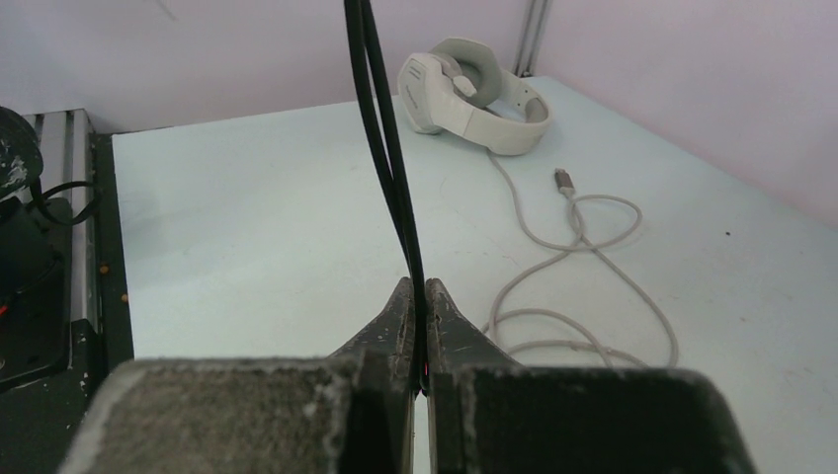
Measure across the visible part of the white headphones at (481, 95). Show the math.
True size ≈ 20.9 cm
Endpoints: (399, 73), (551, 115)
Size in pixels = √((551 − 399)² + (115 − 73)²) = 158 px
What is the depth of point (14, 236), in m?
0.291
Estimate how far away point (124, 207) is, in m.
0.406
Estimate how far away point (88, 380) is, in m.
0.274
